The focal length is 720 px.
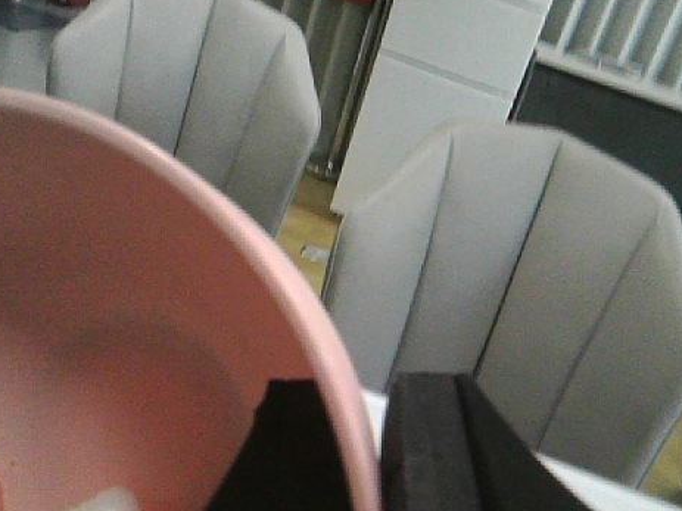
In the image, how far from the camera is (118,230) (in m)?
0.140

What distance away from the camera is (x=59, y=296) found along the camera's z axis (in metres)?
0.154

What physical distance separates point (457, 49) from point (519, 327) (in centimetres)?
201.1

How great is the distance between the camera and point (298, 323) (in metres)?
0.098

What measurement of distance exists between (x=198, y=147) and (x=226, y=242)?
1.344 meters

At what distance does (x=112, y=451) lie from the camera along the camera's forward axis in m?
0.161

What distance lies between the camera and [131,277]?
0.490ft

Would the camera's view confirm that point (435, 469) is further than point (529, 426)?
No

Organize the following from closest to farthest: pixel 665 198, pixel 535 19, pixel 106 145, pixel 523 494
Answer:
pixel 523 494 → pixel 106 145 → pixel 665 198 → pixel 535 19

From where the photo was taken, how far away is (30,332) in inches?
6.19

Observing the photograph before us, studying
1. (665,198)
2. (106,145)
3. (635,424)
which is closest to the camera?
(106,145)

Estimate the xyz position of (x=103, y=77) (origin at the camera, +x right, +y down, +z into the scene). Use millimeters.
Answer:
(-433, -326, 1332)

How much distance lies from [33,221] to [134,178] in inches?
1.06

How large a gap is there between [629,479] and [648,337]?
17.0 centimetres

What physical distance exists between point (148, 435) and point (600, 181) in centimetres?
91.7

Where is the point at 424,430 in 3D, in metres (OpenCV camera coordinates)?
(0.012, 0.024, 0.101)

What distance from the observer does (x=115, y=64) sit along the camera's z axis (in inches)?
52.78

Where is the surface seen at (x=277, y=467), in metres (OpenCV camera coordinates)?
(-0.008, 0.027, 0.094)

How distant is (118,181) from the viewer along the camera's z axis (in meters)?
0.131

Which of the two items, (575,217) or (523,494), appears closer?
(523,494)

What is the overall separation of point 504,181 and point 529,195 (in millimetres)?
41

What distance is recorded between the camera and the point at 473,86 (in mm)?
2812

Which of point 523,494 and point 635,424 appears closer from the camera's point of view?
point 523,494
